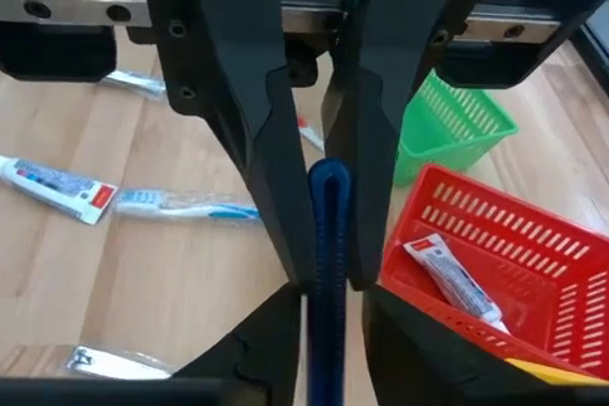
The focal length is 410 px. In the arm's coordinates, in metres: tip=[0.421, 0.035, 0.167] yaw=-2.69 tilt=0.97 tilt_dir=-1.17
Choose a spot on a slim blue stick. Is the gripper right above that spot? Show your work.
Slim blue stick: at (329, 253)
Spot straight below the gripper: (340, 297)
Gap right in the image ~ -0.005 m
Gap up in the image ~ 0.003 m
Image right, in the arm's axes = (cos(yaw), sin(yaw)) = (cos(-2.69), sin(-2.69)) = (-0.900, -0.436)
Image up, in the arm's axes = (-sin(yaw), cos(yaw)) = (0.436, -0.900)
Move = gap right * image right + gap up * image up = -0.005 * (-0.900, -0.436) + 0.003 * (0.436, -0.900) = (0.006, -0.001) m
New position = tip + move = (0.421, 0.035) + (0.006, -0.001) = (0.427, 0.034) m
Distance to move = sqrt(0.006**2 + (-0.001)**2) = 0.006 m
Lined up (within 0.02 m)? 0.006 < 0.02, so yes
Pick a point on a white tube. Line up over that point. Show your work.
White tube: at (453, 279)
Spot straight below the gripper: (340, 297)
Gap right in the image ~ 0.113 m
Gap up in the image ~ 0.093 m
Image right, in the arm's axes = (cos(yaw), sin(yaw)) = (cos(-2.69), sin(-2.69)) = (-0.900, -0.436)
Image up, in the arm's axes = (-sin(yaw), cos(yaw)) = (0.436, -0.900)
Move = gap right * image right + gap up * image up = 0.113 * (-0.900, -0.436) + 0.093 * (0.436, -0.900) = (-0.061, -0.133) m
New position = tip + move = (0.421, 0.035) + (-0.061, -0.133) = (0.360, -0.098) m
Distance to move = sqrt((-0.061)**2 + (-0.133)**2) = 0.146 m
Lined up before the move (within 0.02 m)? 0.146 >= 0.02, so no
